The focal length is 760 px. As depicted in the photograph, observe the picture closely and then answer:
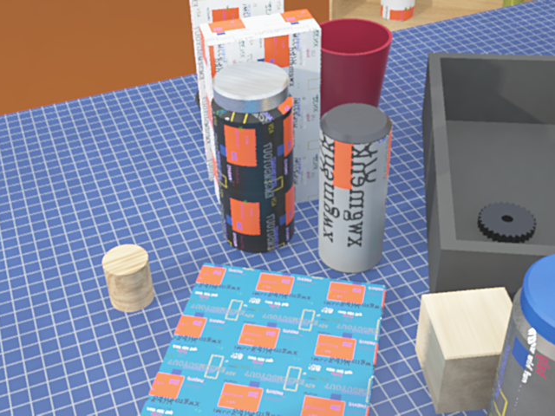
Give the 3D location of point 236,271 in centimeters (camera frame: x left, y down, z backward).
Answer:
(3.3, 5.1, -61.4)

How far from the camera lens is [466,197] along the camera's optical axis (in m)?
0.698

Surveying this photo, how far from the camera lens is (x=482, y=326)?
501 mm

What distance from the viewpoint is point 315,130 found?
0.658 metres

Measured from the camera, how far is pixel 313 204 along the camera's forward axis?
0.700m

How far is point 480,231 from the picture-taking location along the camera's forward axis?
2.162ft

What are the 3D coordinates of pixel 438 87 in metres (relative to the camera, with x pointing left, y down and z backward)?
(-0.149, -0.111, -0.711)

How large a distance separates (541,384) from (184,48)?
252.2 cm

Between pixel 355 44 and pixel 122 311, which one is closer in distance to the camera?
pixel 122 311

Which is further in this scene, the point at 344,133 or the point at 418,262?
the point at 418,262

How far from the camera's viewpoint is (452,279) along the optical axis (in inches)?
21.69

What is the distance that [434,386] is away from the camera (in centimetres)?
51.5

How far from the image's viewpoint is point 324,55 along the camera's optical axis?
0.724 meters

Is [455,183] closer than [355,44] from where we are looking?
Yes

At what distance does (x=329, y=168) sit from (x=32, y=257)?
0.272m

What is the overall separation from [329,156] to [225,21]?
149 mm

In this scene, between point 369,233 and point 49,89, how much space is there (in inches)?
86.11
